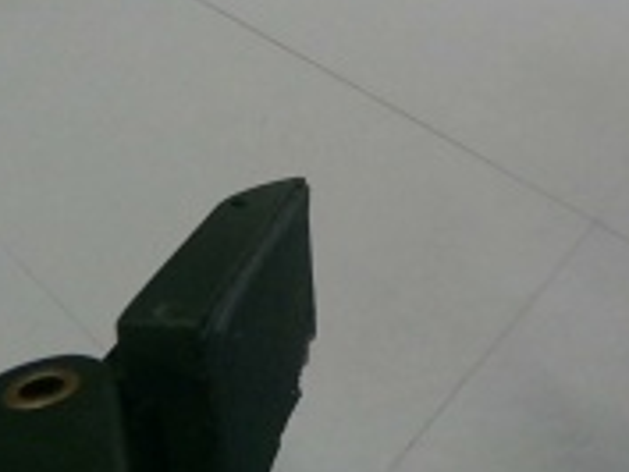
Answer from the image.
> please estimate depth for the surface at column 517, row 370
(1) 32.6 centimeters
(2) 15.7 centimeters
(2)
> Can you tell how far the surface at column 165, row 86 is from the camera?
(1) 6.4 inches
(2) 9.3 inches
(2)
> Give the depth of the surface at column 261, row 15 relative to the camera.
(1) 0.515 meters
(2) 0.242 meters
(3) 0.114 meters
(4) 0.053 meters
(2)
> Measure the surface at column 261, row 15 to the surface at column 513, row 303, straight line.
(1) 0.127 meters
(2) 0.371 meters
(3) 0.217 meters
(1)
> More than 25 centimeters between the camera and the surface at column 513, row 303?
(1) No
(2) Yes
(1)
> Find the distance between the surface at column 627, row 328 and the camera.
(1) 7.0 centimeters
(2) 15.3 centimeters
(2)
